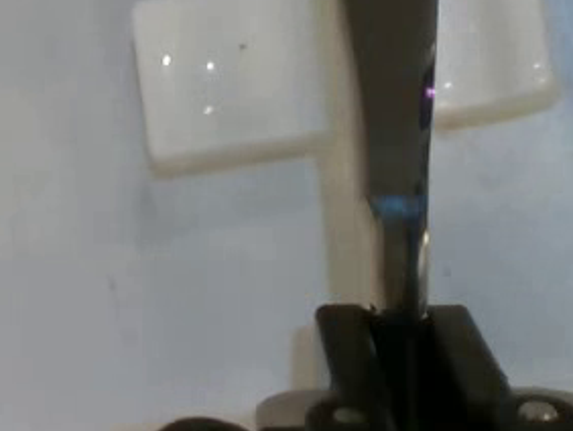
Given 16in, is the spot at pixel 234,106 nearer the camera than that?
yes
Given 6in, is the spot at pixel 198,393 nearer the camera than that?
no
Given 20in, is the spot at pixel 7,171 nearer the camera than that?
yes
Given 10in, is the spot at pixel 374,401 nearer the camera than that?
yes
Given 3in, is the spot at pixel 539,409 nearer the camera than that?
no
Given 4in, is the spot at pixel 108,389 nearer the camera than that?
no
